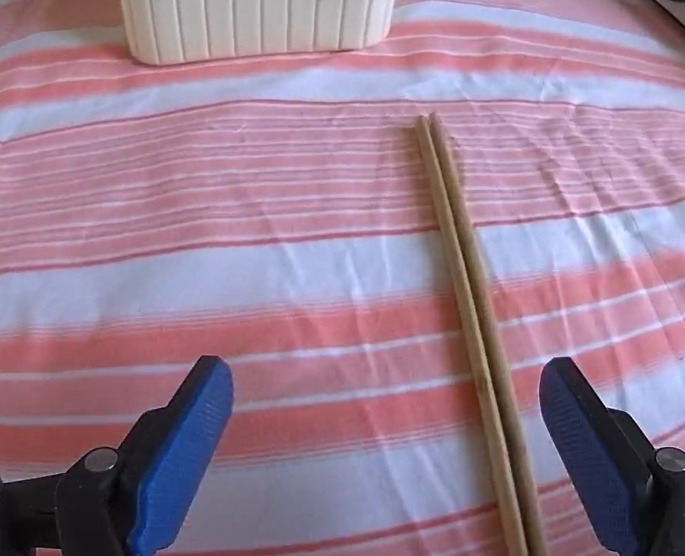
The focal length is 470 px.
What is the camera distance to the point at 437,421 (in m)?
0.150

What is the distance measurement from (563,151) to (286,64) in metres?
0.158

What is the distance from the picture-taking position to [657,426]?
15.1 cm

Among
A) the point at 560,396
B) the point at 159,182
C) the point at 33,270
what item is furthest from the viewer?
the point at 159,182

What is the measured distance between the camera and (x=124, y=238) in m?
0.177

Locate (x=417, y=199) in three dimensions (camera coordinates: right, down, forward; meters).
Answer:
(0.032, -0.034, 0.199)

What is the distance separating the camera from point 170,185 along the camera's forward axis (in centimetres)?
19.1

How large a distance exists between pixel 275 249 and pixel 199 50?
13.6 centimetres

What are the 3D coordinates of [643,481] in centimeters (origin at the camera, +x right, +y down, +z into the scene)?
(5.1, 3.7, 6.5)

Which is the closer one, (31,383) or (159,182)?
(31,383)

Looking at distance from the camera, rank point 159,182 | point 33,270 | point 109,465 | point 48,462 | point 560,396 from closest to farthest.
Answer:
point 109,465 → point 560,396 → point 48,462 → point 33,270 → point 159,182

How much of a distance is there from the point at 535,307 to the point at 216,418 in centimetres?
12.7

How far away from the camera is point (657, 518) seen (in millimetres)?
59

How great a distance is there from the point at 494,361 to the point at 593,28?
316 millimetres

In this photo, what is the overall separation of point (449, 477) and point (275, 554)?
0.059 m

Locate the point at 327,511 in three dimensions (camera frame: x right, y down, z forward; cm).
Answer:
(-0.6, 7.2, 13.2)

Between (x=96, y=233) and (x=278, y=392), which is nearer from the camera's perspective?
(x=278, y=392)

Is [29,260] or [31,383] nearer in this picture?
[31,383]

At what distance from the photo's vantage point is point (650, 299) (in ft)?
0.597

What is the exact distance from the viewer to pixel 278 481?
13.6 centimetres

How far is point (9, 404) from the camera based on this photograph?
13.7cm

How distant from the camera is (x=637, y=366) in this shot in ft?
0.539

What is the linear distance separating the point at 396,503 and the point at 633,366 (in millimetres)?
110
